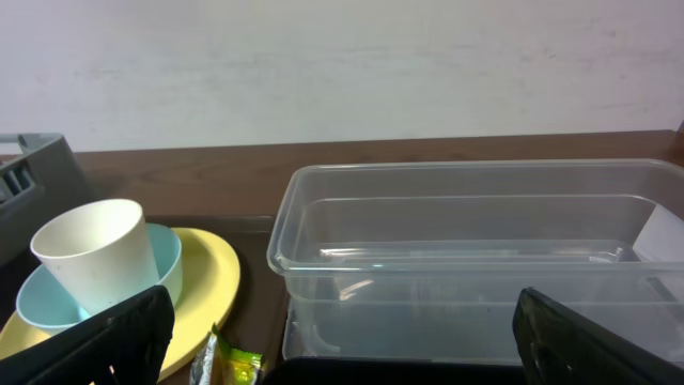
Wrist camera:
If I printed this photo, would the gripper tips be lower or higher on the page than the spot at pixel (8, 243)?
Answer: Lower
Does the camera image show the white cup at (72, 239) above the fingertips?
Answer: Yes
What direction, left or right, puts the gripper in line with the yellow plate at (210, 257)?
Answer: Left
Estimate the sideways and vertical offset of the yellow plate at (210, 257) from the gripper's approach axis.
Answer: Left 13.1 centimeters and down 13.4 centimeters
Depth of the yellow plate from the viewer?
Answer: Around 34.9 centimeters
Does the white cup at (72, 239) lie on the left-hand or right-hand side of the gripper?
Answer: Left
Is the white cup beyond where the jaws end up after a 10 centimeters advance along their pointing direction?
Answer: Yes
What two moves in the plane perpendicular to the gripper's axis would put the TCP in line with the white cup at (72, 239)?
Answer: Left 21.6 centimeters and down 7.9 centimeters
